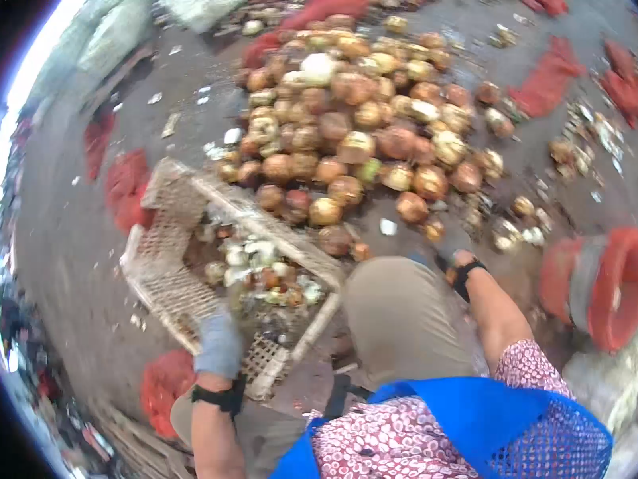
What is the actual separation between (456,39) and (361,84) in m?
0.54

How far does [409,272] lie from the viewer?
0.25 m

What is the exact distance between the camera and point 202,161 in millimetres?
801

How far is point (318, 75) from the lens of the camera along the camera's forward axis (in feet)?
1.65

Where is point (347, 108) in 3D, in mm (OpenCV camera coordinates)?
(63, -330, 551)

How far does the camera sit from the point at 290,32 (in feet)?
2.15

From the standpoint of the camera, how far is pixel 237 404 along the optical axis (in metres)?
0.34

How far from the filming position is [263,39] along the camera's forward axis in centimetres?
70.3

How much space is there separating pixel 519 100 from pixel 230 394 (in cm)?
113.8

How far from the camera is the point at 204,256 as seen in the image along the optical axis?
741 millimetres

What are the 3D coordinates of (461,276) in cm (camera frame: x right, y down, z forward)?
(29.6, 7.9, 44.7)

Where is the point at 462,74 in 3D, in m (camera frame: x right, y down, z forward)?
(0.475, -0.575, 0.591)

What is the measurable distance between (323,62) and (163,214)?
0.58 metres

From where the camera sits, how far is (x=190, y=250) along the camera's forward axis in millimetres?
756

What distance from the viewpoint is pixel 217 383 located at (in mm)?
286

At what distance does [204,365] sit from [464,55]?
111.7cm

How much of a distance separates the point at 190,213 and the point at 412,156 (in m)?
0.66

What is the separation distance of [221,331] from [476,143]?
77.7cm
